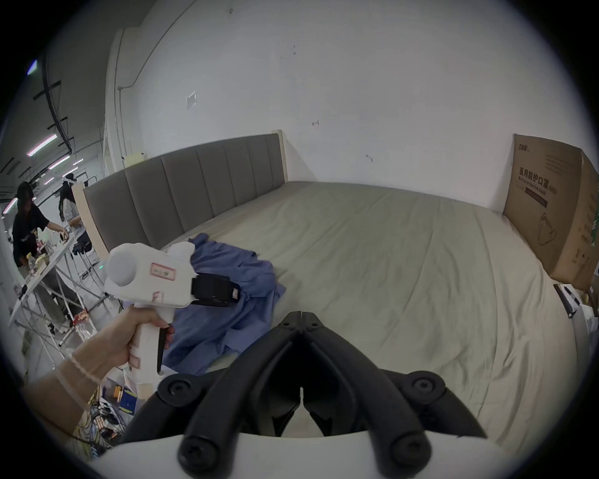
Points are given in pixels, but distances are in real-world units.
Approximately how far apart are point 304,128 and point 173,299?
115.7cm

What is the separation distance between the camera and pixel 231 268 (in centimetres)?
41.2

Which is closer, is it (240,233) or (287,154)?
(240,233)

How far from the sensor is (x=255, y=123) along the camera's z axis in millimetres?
1132

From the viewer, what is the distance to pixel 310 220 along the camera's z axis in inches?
24.33

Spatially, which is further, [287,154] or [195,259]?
[287,154]

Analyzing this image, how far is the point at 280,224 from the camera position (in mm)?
611

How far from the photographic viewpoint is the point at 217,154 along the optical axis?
714 mm

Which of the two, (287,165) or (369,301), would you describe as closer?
(369,301)

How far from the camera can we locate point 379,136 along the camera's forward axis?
81.8 centimetres

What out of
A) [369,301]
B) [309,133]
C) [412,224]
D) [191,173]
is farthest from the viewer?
[309,133]

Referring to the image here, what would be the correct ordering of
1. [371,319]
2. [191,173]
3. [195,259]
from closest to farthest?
1. [371,319]
2. [195,259]
3. [191,173]

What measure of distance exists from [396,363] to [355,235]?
0.37 meters

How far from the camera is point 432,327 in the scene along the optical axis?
0.739 feet

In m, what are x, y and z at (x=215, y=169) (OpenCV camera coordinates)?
(-0.388, -0.328, 0.724)

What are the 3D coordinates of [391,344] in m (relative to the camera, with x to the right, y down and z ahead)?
(0.143, 0.163, 0.223)

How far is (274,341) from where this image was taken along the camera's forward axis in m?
0.08

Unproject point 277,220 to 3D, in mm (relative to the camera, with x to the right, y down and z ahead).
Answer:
(-80, -74, 652)

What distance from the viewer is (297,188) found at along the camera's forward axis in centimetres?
101.9

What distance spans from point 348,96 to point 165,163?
98.4 cm

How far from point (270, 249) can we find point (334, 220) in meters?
0.24

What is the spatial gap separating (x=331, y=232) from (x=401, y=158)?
2.296ft

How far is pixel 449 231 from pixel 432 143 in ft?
1.88
